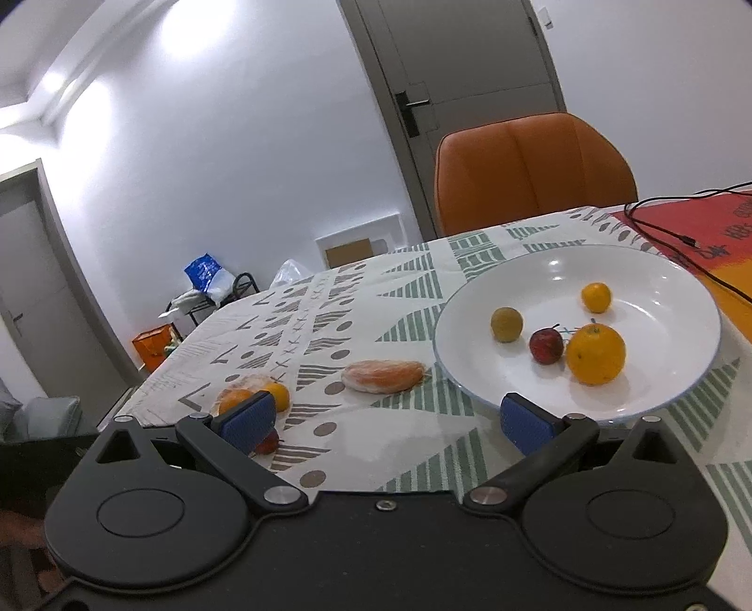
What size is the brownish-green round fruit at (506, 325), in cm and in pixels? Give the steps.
Physical span ≈ 2.6 cm
Edges: (506, 307), (506, 342)
Span in pixels = 342 - 307 = 35 px
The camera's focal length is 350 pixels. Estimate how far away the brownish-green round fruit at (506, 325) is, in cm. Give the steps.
Depth = focal length × physical span / span in pixels = 350 × 2.6 / 35 = 26.0 cm
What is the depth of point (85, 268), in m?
1.924
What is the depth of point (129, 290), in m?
2.109
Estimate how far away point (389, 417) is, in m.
0.236
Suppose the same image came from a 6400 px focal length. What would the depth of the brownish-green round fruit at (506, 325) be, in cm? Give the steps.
Depth = focal length × physical span / span in pixels = 6400 × 2.6 / 35 = 475.4 cm
